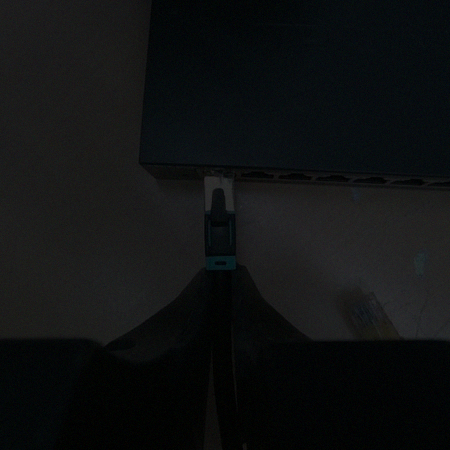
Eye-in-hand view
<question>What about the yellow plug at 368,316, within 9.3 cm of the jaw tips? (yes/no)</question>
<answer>Yes</answer>
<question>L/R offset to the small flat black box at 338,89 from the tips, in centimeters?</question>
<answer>Looks like 4.1 cm to the right.</answer>
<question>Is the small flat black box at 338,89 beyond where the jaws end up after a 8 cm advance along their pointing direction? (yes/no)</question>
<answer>No</answer>
